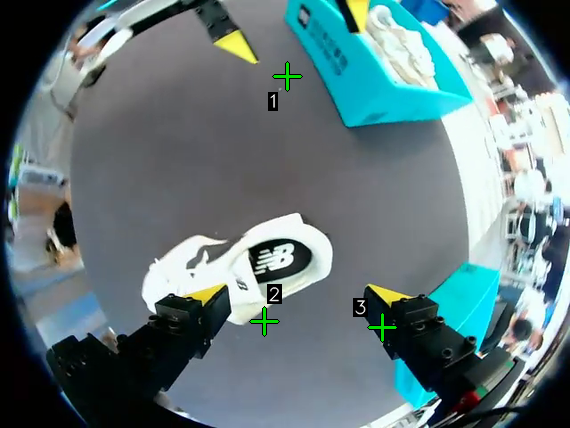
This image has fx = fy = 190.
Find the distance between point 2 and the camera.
around 28.2 cm
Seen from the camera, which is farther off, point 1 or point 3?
point 1
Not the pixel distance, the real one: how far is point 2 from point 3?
around 25.8 cm
